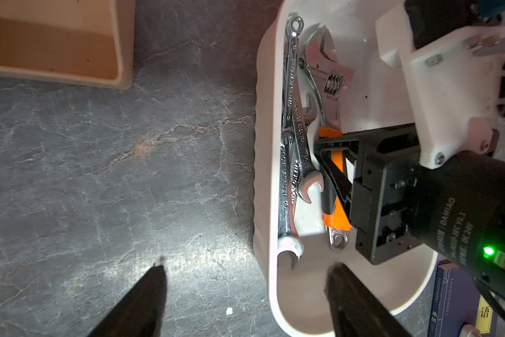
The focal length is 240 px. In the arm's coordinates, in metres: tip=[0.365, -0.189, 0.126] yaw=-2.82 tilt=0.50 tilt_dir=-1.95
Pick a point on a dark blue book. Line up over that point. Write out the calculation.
Dark blue book: at (448, 302)
Going straight down, the gripper lands at: (202, 193)
Offset right in the image: about 0.324 m
Offset up in the image: about -0.172 m
Image right, in the arm's axes = (cos(yaw), sin(yaw)) = (cos(-2.82), sin(-2.82)) = (-0.949, -0.316)
Image up, in the arm's axes = (-sin(yaw), cos(yaw)) = (0.316, -0.949)
Move = offset right * image right + offset up * image up = 0.324 * (-0.949, -0.316) + (-0.172) * (0.316, -0.949) = (-0.362, 0.061) m
Target = tip + move = (0.365, -0.189) + (-0.362, 0.061) = (0.003, -0.128) m
Distance to move = sqrt((-0.362)^2 + 0.061^2) = 0.367 m
Already lined up (within 0.02 m)? 0.367 >= 0.02, so no
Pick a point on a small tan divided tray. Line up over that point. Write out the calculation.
Small tan divided tray: at (23, 6)
Going straight down, the gripper lands at: (202, 193)
Offset right in the image: about -0.110 m
Offset up in the image: about 0.125 m
Image right, in the arm's axes = (cos(yaw), sin(yaw)) = (cos(-2.82), sin(-2.82)) = (-0.949, -0.316)
Image up, in the arm's axes = (-sin(yaw), cos(yaw)) = (0.316, -0.949)
Move = offset right * image right + offset up * image up = -0.110 * (-0.949, -0.316) + 0.125 * (0.316, -0.949) = (0.144, -0.084) m
Target = tip + move = (0.365, -0.189) + (0.144, -0.084) = (0.509, -0.273) m
Distance to move = sqrt(0.144^2 + (-0.084)^2) = 0.167 m
Already lined up (within 0.02 m)? 0.167 >= 0.02, so no
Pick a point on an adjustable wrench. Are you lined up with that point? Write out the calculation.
Adjustable wrench: at (328, 79)
Going straight down, the gripper lands at: (202, 193)
Offset right in the image: about 0.121 m
Offset up in the image: about 0.094 m
Image right, in the arm's axes = (cos(yaw), sin(yaw)) = (cos(-2.82), sin(-2.82)) = (-0.949, -0.316)
Image up, in the arm's axes = (-sin(yaw), cos(yaw)) = (0.316, -0.949)
Move = offset right * image right + offset up * image up = 0.121 * (-0.949, -0.316) + 0.094 * (0.316, -0.949) = (-0.085, -0.127) m
Target = tip + move = (0.365, -0.189) + (-0.085, -0.127) = (0.280, -0.316) m
Distance to move = sqrt((-0.085)^2 + (-0.127)^2) = 0.153 m
Lined up (within 0.02 m)? 0.153 >= 0.02, so no
